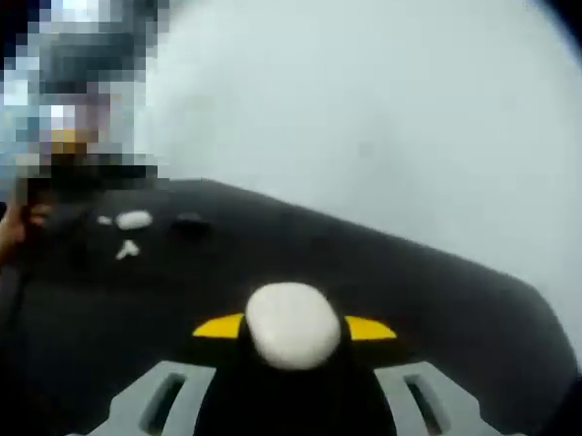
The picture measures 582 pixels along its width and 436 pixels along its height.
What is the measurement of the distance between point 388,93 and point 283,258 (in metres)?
0.44

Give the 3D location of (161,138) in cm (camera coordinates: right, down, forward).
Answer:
(-85.1, -52.5, 109.9)

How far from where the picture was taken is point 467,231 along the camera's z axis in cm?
33.4

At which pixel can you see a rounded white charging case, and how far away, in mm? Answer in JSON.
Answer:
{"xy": [291, 325], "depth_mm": 91}

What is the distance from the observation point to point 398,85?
36.8cm

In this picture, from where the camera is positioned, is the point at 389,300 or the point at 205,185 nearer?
the point at 389,300

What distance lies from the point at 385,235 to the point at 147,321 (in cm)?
45.3

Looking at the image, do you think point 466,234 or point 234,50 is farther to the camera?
point 234,50

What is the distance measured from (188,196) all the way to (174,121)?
773mm

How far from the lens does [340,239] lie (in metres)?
0.37

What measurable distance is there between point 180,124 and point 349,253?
3.527ft

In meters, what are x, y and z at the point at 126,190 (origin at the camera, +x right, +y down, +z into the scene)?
(-0.511, -0.089, 0.495)

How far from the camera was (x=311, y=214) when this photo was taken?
513 millimetres

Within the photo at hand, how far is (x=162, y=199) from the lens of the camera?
45.5cm

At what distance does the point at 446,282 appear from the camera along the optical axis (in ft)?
0.80

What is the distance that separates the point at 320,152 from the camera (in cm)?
52.2

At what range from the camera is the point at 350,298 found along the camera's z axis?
20.3 centimetres
